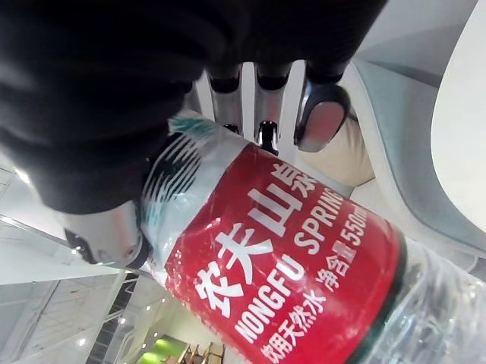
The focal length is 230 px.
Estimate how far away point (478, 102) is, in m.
0.262
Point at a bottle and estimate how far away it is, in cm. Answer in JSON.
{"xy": [301, 277], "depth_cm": 6.4}
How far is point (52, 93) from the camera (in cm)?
3.9
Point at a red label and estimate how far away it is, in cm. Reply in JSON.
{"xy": [285, 267], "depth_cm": 6.5}
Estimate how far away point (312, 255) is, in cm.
6.6
